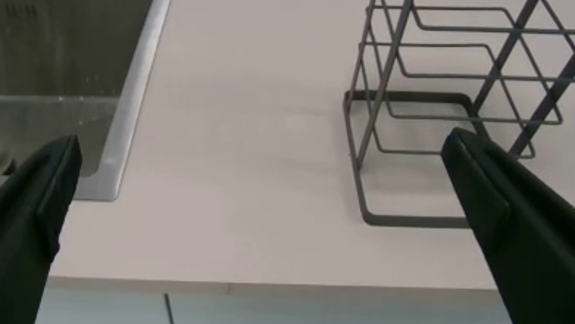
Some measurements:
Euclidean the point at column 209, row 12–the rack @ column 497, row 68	12 inches
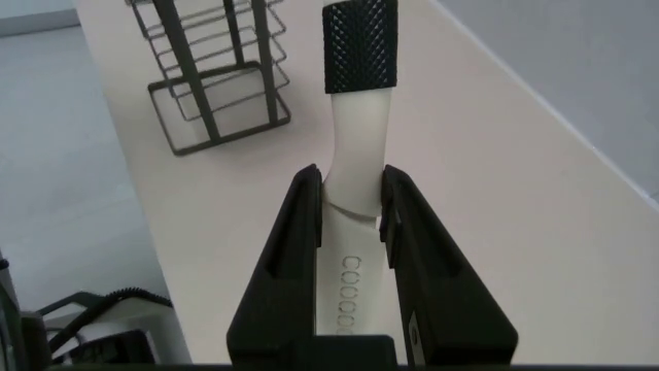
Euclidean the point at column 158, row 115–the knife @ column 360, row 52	15 inches
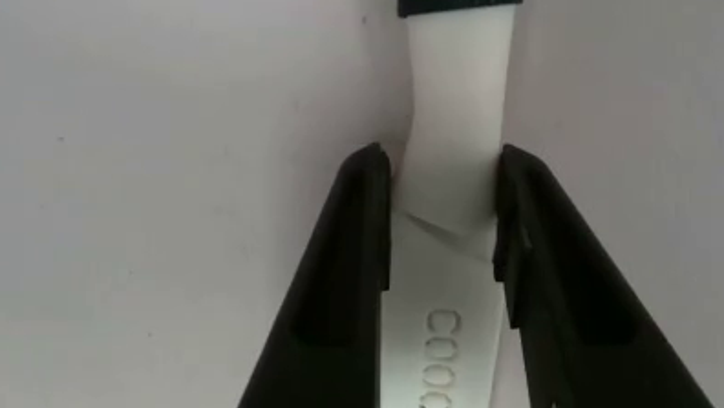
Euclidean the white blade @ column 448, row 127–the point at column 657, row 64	2 inches
